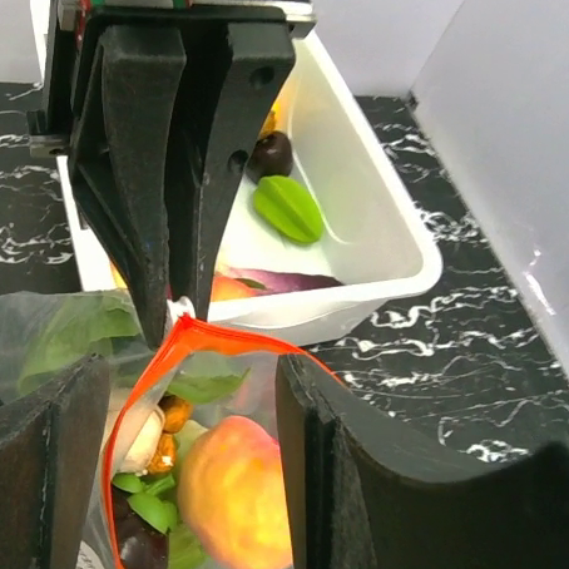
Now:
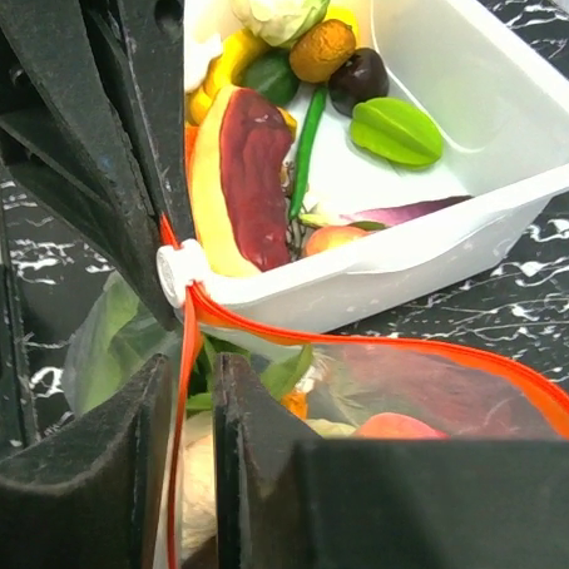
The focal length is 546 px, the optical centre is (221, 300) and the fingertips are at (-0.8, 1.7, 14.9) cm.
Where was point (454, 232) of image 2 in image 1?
[318, 309]
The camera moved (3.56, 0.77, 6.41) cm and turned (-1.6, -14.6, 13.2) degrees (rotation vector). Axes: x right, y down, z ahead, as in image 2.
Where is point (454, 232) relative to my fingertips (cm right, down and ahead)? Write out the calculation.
Same point in image 1: (318, 309)
Lens distortion: small
Corrected for the turn = (318, 309) rotated by (1.6, 14.6, -13.2) degrees = (468, 253)
Shift in y = 253 − 232 = 21 px
Pixels from centre = 253 − 300 = -47 px
Depth = (focal length × move down − pixels from centre × move ahead) / shift = (546 × 0.77 − (-47) × 6.41) / 21 = (420.42 − (-301.27)) / 21 = 721.69 / 21 = 34.4 cm
Right of the camera = (x − centre x) × depth / focal length = (454 − 221) × 34.4 / 546 = 14.7 cm
Down from the camera = (y − centre y) × depth / focal length = (232 − 300) × 34.4 / 546 = -4.3 cm
Offset = (right, down, depth) − fingertips = (14.7, -4.3, 34.4) − (-0.8, 1.7, 14.9) = (15.5, -6.0, 19.5) cm
If I closed now, would that point be between the fingertips? no
